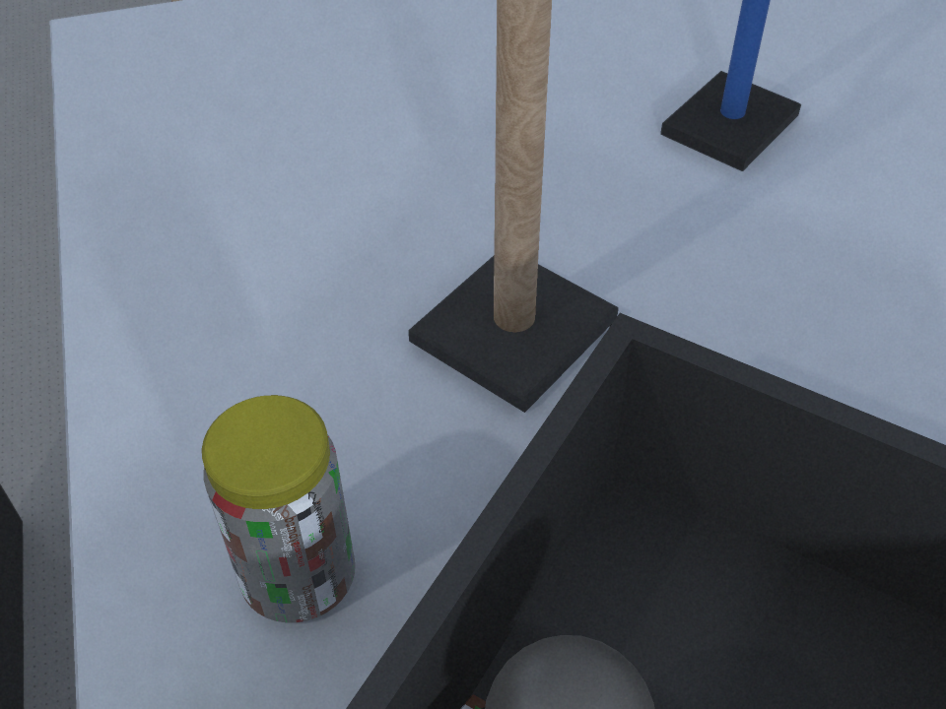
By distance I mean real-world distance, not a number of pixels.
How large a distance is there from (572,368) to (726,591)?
181 millimetres

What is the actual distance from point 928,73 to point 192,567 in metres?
0.726

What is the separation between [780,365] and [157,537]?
40.6cm

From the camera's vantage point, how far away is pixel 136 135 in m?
0.876

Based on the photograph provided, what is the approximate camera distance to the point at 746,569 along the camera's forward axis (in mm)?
608

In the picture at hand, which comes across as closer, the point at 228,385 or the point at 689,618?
the point at 689,618

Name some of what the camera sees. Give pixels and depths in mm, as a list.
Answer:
- jar (280,506): 510 mm

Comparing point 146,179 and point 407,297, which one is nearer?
point 407,297

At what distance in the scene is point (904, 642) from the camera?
0.579 meters

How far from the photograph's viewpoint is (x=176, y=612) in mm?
596

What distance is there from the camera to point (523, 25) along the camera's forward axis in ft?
1.771

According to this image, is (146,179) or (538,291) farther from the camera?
(146,179)

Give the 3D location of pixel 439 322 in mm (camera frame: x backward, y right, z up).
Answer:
(-718, -22, 21)

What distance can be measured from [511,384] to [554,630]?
16.4cm

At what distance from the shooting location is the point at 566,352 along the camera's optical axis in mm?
700

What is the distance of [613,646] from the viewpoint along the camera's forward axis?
0.578 metres

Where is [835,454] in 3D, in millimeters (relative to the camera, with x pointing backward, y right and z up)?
(-544, 182, -50)

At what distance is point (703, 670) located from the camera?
0.569 meters
